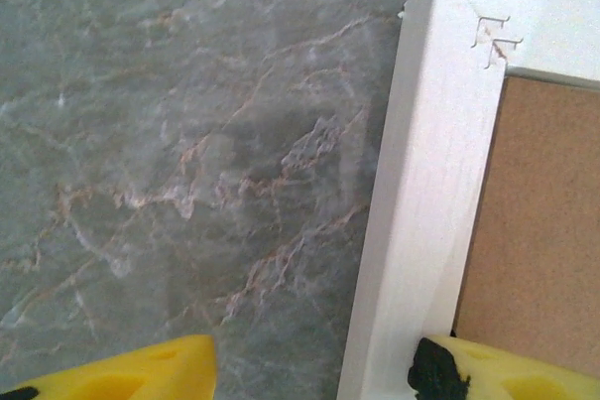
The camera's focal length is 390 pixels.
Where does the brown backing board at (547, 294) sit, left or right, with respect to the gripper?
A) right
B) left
A

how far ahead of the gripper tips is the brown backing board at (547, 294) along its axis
1.8 cm

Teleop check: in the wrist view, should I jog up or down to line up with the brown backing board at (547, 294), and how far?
Up 0.4 cm

